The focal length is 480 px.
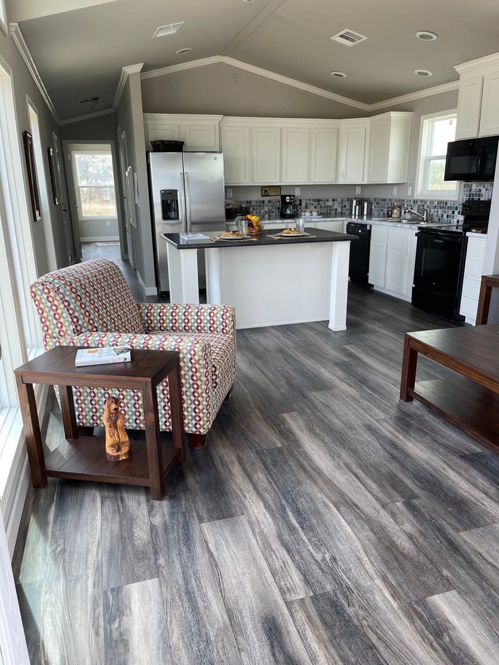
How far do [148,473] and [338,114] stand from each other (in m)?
6.71

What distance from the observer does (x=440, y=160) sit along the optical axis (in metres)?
6.01

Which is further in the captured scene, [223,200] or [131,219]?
[131,219]

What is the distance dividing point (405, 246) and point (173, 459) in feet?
14.3

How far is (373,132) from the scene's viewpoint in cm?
675

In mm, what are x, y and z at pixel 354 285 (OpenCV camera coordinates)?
(1471, -657, 6793)

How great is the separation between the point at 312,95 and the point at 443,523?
22.0 feet

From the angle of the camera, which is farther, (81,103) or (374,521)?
(81,103)

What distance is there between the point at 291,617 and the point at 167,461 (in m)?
0.89

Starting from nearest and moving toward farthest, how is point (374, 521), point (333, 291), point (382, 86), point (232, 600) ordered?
point (232, 600)
point (374, 521)
point (333, 291)
point (382, 86)

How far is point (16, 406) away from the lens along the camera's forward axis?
2.66 meters

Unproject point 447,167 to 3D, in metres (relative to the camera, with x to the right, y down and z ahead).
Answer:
(2.13, -1.78, 5.21)

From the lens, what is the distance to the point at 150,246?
246 inches

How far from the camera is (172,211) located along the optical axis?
610 centimetres

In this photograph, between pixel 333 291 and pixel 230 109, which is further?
pixel 230 109

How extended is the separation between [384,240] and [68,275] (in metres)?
4.55

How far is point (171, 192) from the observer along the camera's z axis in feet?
19.8

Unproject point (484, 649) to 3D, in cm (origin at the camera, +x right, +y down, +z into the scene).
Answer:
(70, 94, 143)

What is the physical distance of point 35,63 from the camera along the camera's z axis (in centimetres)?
434

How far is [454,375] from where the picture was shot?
346 centimetres

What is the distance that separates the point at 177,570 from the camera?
1.75m

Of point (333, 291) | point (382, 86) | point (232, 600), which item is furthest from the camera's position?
point (382, 86)

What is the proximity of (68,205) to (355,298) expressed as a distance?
569cm
